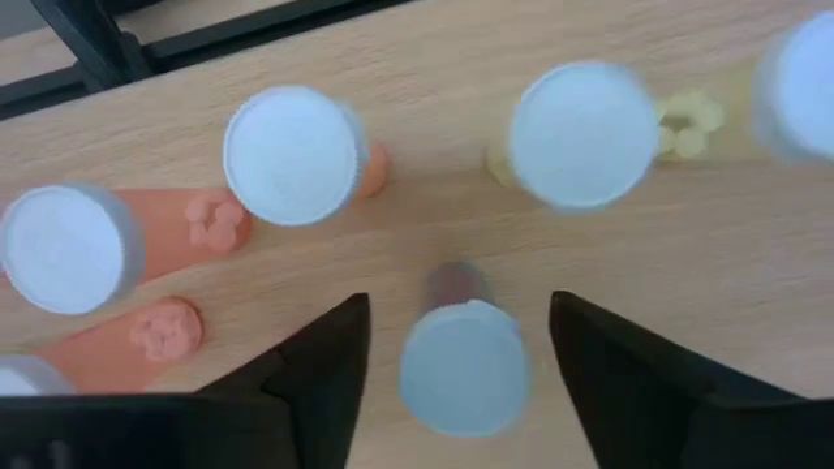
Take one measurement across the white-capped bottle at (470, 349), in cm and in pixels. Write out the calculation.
Actual size ≈ 2.4 cm
Endpoints: (403, 349), (527, 349)
Apparent size = 527 − 403 = 124 px
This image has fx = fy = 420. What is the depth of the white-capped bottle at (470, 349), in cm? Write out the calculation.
Depth = focal length × actual size / apparent size = 420 × 2.4 / 124 = 8.1 cm
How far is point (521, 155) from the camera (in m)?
0.077
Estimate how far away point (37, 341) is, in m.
0.154
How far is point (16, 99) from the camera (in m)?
0.167
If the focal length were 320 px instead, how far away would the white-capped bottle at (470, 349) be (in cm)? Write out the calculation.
Depth = focal length × actual size / apparent size = 320 × 2.4 / 124 = 6.2 cm
